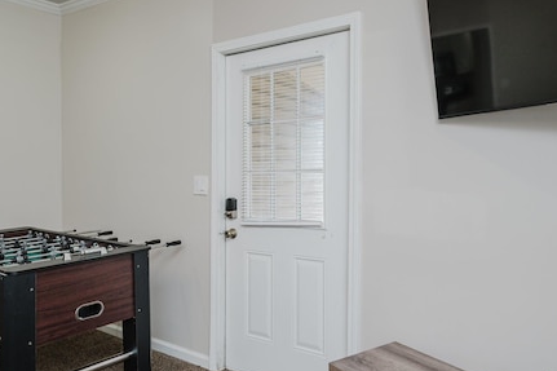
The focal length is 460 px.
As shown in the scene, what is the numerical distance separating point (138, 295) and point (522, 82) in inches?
78.8

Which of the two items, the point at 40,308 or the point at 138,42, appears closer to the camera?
the point at 40,308

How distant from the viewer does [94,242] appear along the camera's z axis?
2.65 meters

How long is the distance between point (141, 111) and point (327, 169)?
4.96 ft

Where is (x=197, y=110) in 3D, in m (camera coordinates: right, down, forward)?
(-0.51, -0.47, 2.89)

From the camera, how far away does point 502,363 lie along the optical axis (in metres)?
1.86

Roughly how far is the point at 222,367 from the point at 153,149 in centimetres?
149

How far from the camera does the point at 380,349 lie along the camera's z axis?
2014mm

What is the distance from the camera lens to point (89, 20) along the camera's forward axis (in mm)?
3524

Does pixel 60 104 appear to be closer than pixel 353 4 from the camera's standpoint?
No

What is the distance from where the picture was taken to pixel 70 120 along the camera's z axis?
3.68 metres

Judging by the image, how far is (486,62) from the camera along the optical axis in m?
1.74

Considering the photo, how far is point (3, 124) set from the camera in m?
3.41

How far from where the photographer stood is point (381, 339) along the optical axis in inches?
86.3

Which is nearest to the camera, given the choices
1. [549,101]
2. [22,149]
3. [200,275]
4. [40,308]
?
[549,101]

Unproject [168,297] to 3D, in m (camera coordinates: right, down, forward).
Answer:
(-0.74, 0.75, 3.08)

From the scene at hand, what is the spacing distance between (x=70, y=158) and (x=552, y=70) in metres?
3.37

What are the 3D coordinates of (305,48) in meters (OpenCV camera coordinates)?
(0.15, -0.74, 2.47)

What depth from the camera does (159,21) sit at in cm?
308

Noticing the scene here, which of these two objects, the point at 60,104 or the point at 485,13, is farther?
the point at 60,104

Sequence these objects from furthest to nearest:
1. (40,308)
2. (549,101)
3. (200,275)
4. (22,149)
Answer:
1. (22,149)
2. (200,275)
3. (40,308)
4. (549,101)

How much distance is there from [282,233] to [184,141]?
0.91 m

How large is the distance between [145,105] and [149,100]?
0.05 meters
